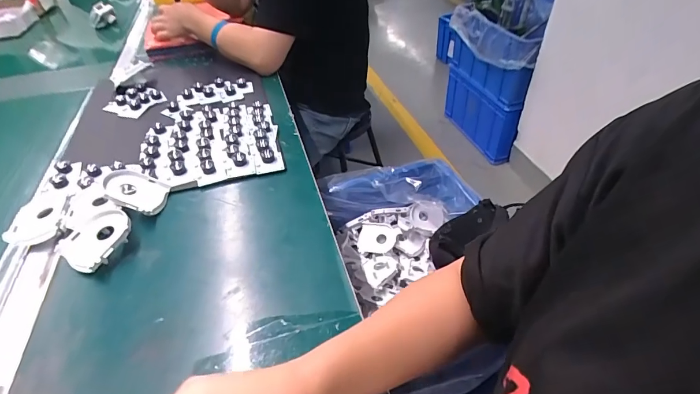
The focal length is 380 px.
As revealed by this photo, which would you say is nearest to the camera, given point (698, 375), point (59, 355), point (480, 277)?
point (698, 375)

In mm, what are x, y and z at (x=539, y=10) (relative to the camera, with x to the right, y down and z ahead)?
(701, -688, 1416)

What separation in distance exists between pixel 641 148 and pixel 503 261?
0.14 metres

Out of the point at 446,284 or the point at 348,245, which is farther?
the point at 348,245

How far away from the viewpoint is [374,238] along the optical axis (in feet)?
2.67

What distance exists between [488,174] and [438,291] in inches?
53.82

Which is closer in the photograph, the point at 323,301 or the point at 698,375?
the point at 698,375

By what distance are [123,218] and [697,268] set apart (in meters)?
0.55

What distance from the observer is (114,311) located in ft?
1.41

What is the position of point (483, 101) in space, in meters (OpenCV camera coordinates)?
(0.527, -0.379, 1.518)

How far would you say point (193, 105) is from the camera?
0.76 meters

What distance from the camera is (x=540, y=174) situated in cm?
163.1

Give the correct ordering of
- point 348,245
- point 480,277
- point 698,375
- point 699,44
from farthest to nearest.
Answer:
1. point 699,44
2. point 348,245
3. point 480,277
4. point 698,375

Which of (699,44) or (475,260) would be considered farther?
(699,44)

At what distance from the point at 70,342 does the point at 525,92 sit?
4.742ft

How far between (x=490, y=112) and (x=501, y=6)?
0.38 m

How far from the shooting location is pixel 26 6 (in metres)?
1.15

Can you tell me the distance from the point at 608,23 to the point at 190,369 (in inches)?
52.41

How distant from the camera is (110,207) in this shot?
20.13 inches

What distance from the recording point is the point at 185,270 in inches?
18.92

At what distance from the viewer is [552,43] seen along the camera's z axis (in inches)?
44.34

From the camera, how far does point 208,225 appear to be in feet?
1.75

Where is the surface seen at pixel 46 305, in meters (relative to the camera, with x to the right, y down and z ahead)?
(-0.339, 0.122, 0.428)
